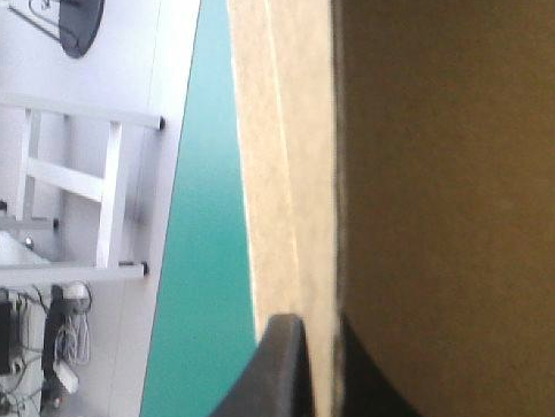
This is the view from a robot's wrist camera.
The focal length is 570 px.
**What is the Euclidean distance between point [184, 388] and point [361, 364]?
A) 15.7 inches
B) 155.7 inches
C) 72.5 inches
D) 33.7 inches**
A

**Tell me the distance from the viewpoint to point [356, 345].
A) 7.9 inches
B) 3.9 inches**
B

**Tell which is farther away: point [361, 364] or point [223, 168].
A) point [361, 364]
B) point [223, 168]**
B

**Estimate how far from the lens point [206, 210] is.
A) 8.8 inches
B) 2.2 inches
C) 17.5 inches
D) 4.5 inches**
C

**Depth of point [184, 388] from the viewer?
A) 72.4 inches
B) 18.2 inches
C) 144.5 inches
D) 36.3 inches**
B

